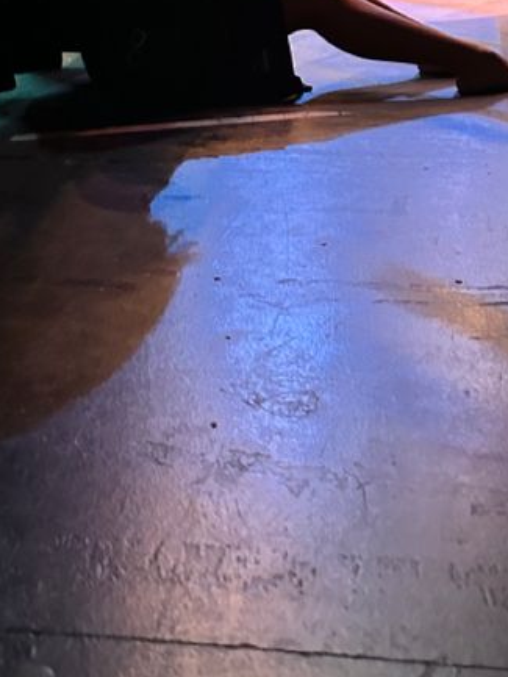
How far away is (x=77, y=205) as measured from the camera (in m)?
1.40

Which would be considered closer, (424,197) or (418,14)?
(424,197)

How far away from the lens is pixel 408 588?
2.27 feet

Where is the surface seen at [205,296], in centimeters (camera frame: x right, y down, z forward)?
(-5, -5, 112)

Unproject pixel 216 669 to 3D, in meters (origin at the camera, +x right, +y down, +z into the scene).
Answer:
(-0.02, 0.20, 0.63)

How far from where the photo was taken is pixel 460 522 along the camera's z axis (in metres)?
0.75

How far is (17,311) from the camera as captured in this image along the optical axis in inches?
42.6

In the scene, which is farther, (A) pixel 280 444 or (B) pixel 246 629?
(A) pixel 280 444

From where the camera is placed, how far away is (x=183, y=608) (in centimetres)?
67

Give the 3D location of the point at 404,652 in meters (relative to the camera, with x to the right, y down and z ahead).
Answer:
(0.09, 0.19, 0.64)

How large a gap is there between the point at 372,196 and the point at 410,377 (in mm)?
539

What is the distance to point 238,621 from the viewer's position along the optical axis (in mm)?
664

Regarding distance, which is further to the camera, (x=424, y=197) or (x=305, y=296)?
(x=424, y=197)

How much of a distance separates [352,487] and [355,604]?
0.13 m

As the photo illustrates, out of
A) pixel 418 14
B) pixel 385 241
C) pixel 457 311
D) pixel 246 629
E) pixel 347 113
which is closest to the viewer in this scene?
pixel 246 629

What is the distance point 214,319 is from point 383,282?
0.22 m

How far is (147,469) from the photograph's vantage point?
0.82 meters

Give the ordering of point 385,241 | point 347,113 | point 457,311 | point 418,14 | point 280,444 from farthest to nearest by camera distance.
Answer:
point 418,14 → point 347,113 → point 385,241 → point 457,311 → point 280,444

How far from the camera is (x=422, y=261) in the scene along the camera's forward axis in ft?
3.96

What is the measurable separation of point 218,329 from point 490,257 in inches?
15.2

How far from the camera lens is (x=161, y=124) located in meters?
1.82

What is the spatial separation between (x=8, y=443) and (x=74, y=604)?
0.21m

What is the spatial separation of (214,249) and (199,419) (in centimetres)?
41
